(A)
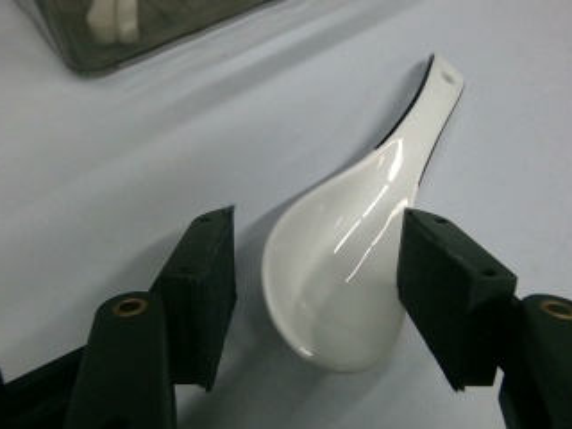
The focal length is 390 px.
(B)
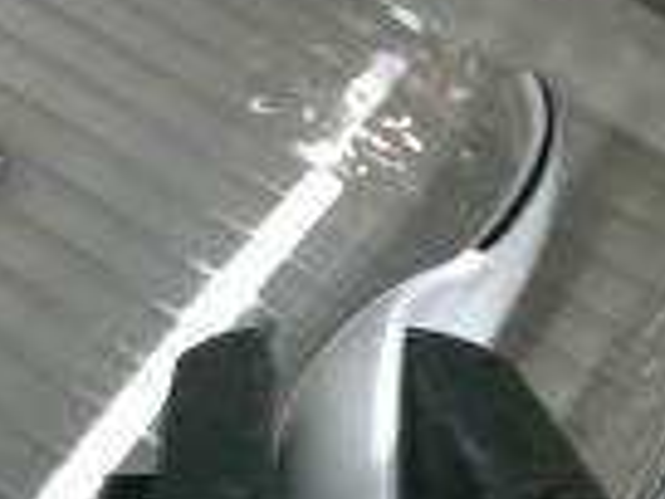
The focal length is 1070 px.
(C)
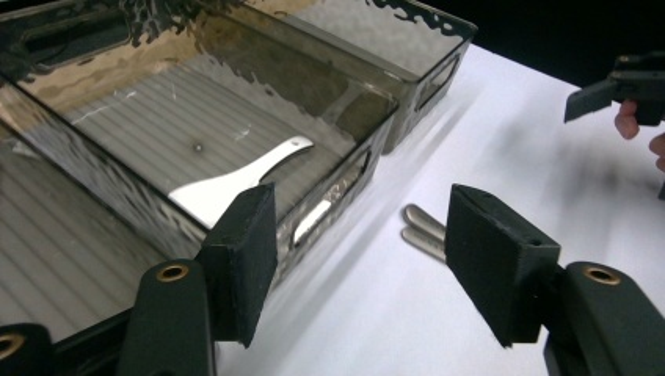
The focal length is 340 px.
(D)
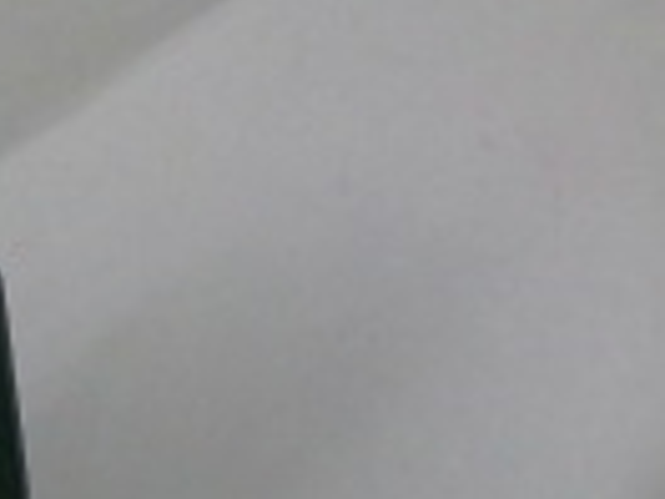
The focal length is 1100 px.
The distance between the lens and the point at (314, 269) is 18.4 cm.
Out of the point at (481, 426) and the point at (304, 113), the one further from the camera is the point at (304, 113).
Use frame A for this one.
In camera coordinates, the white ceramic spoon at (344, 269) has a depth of 10.1 cm.
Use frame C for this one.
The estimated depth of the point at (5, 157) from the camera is 24.6 cm.
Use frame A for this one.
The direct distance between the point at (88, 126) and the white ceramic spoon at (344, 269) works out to 9.4 cm.
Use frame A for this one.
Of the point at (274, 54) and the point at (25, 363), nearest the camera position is the point at (25, 363).
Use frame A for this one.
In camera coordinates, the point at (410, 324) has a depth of 10.0 cm.
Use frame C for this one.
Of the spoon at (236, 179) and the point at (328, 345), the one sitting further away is the spoon at (236, 179).
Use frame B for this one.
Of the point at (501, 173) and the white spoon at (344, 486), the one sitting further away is the point at (501, 173).
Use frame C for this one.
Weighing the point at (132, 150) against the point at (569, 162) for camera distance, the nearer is the point at (132, 150).
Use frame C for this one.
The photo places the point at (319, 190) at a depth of 17.8 cm.
